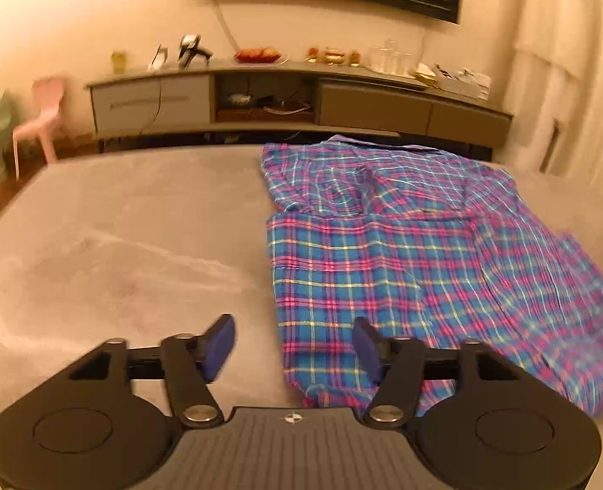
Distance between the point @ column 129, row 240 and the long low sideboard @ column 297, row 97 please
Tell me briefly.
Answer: Somewhere around 147 centimeters.
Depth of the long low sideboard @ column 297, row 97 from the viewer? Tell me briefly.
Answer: Looks like 149 centimeters.
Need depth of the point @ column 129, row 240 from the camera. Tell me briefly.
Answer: Depth: 23 centimeters.
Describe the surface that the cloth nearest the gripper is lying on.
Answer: A smooth beige tabletop.
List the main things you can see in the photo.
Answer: A plaid garment on a table, a long low cabinet with small items on it, a pink chair, pale curtains and a black gripper.
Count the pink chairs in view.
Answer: There is one pink chair.
